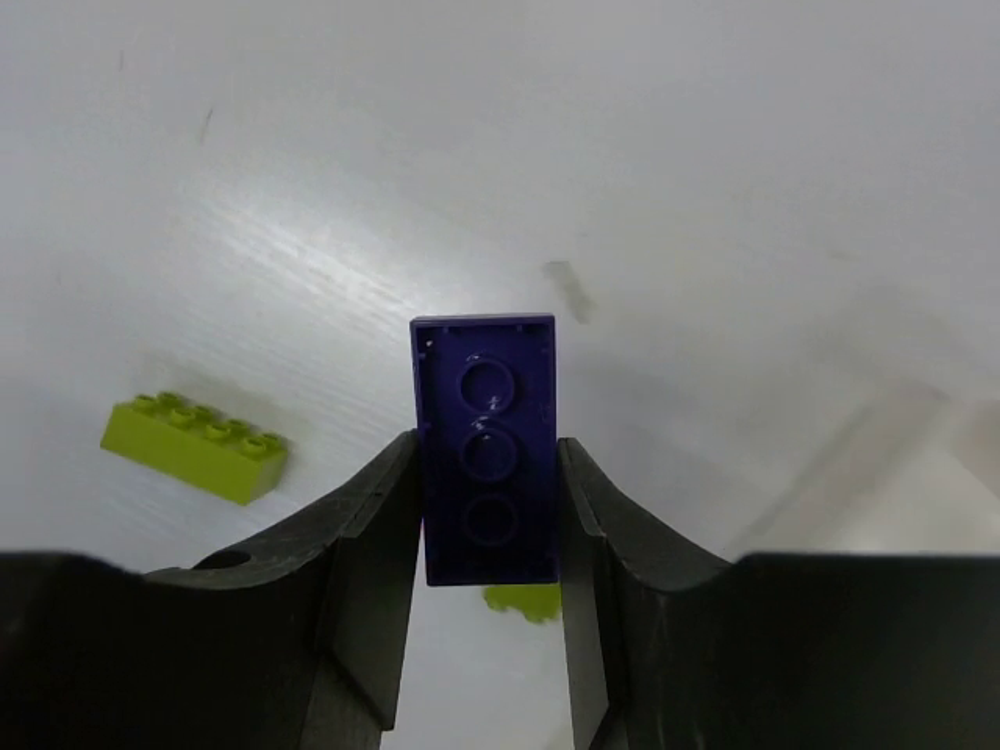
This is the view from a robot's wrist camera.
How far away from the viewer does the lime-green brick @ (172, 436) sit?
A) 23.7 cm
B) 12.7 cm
A) 23.7 cm
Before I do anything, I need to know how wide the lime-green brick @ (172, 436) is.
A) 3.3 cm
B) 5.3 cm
A) 3.3 cm
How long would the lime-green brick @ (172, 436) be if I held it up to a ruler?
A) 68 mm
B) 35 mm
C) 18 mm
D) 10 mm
A) 68 mm
